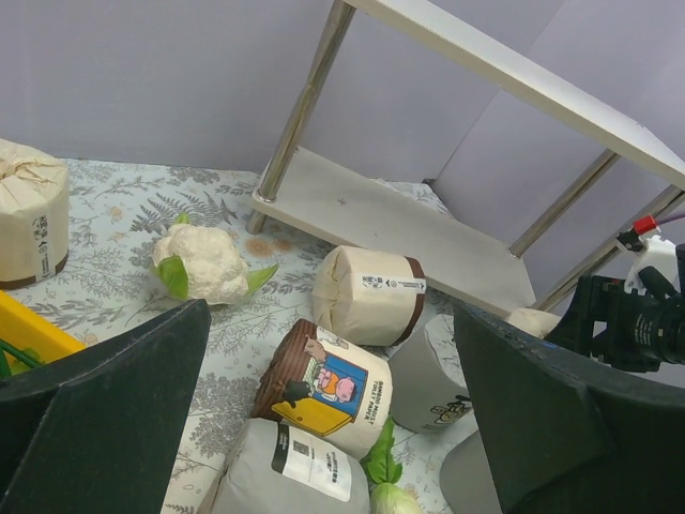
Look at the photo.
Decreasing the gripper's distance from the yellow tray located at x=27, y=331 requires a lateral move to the left.
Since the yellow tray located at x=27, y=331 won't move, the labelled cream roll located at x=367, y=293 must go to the left in the image to meet it.
